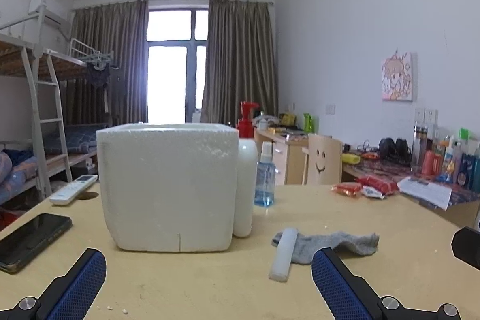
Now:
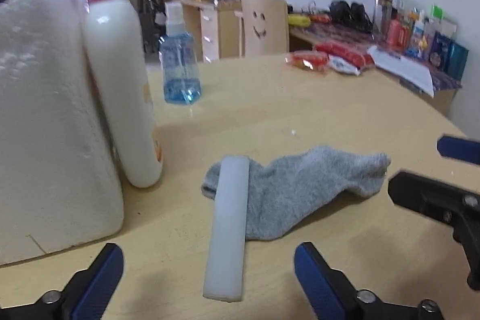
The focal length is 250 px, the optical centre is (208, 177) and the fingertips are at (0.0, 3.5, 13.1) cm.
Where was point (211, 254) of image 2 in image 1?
[274, 262]
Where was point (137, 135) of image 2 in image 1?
[246, 206]
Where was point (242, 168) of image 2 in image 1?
[294, 232]
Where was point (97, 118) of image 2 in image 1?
[236, 193]
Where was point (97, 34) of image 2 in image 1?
[242, 154]
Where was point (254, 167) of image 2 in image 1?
[300, 235]
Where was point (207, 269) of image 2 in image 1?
[272, 267]
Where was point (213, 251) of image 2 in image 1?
[275, 261]
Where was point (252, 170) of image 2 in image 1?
[299, 236]
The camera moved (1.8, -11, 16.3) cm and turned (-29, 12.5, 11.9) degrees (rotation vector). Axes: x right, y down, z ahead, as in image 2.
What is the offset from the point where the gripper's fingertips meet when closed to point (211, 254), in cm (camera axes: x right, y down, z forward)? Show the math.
Same point in image 1: (274, 262)
Lens distortion: small
Without the rotation = (274, 262) rotated by (29, -12.5, -11.9) degrees = (218, 123)
Parallax in y = 123 - 254 = -131 px
Pixels from centre = 123 - 177 = -54 px
Depth = (focal length * move down - pixels from centre * move ahead) / parallax = (250 * (-11) - (-54) * 16.3) / (-131) = (-2750 - (-880.2)) / (-131) = -1869.8 / (-131) = 14.3 cm
Right of the camera = (x - centre x) * depth / focal length = (211 - 208) * 14.3 / 250 = 0.2 cm
Down from the camera = (y - centre y) * depth / focal length = (254 - 177) * 14.3 / 250 = 4.4 cm
From the fingertips = (right, down, depth) - fingertips = (0.2, 4.4, 14.3) - (0.0, 3.5, 13.1) = (0.2, 0.9, 1.2) cm
Is that point where the fingertips would close? maybe
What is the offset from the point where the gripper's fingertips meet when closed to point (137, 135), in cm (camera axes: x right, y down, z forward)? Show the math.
Same point in image 1: (246, 206)
Lens distortion: small
Without the rotation = (246, 206) rotated by (29, -12.5, -11.9) degrees = (183, 71)
Parallax in y = 71 - 135 = -64 px
Pixels from centre = 71 - 177 = -106 px
Depth = (focal length * move down - pixels from centre * move ahead) / parallax = (250 * (-11) - (-106) * 16.3) / (-64) = (-2750 - (-1727.8)) / (-64) = -1022.2 / (-64) = 16.0 cm
Right of the camera: about -4.7 cm
Down from the camera: about -2.8 cm
From the fingertips = (right, down, depth) - fingertips = (-4.7, -2.8, 16.0) - (0.0, 3.5, 13.1) = (-4.7, -6.3, 2.9) cm
Is that point where the fingertips would close? no
